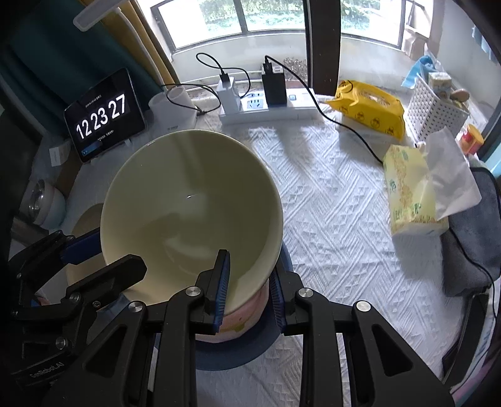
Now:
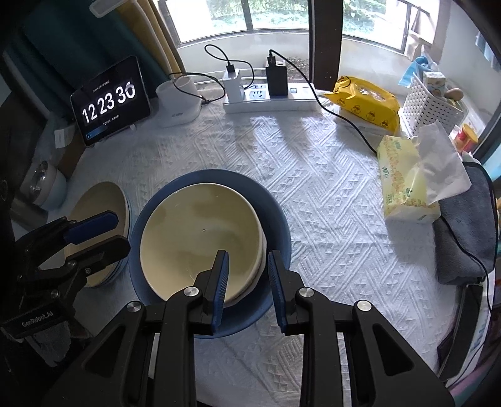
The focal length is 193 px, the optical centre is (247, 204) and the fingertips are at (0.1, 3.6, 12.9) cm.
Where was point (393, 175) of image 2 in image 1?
[400, 190]
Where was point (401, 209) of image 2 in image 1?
[409, 226]
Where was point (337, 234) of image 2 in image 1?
[343, 254]
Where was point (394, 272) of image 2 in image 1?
[400, 290]
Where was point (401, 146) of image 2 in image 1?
[409, 157]
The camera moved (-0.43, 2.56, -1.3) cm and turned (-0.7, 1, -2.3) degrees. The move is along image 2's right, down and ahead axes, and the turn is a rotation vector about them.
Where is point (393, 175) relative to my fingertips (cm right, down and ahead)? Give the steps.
In image 1: (400, 190)
Lens distortion: too large to triangulate
Estimated depth ≈ 20.5 cm
Right of the camera ≈ 19.7 cm
Down from the camera ≈ -3.9 cm
From the fingertips = (right, down, depth) − fingertips = (19.7, -3.9, 20.5) − (0.1, 3.6, 12.9) = (19.6, -7.5, 7.6) cm
Between the fingers? no
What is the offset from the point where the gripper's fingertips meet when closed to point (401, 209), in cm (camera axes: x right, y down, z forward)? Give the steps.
In image 1: (409, 226)
Lens distortion: too large to triangulate
Estimated depth ≈ 18.6 cm
Right of the camera ≈ 19.3 cm
Down from the camera ≈ 0.6 cm
From the fingertips = (right, down, depth) − fingertips = (19.3, 0.6, 18.6) − (0.1, 3.6, 12.9) = (19.2, -3.0, 5.7) cm
Between the fingers? no
